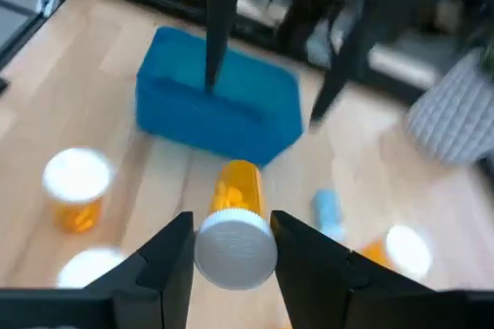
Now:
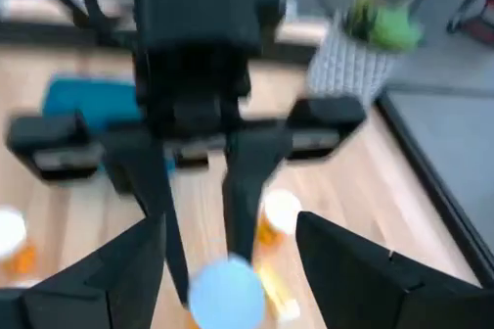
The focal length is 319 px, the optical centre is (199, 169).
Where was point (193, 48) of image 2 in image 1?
moved
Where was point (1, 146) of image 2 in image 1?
[82, 84]
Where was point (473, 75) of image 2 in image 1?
out of view
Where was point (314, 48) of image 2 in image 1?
[419, 87]
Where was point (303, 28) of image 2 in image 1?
[406, 66]
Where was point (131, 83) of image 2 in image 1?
[241, 59]
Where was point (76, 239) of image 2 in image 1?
[147, 210]
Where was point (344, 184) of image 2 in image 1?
[445, 240]
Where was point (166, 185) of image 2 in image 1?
moved
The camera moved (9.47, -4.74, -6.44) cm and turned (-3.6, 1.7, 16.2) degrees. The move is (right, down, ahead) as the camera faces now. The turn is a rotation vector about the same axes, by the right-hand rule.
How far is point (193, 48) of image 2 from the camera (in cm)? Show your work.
Match in image 1: it moved, so can't triangulate
Depth by eye ~ 13.3 cm
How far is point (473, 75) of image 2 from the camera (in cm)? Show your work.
Match in image 1: out of view, so can't triangulate
Depth by eye ~ 239.8 cm
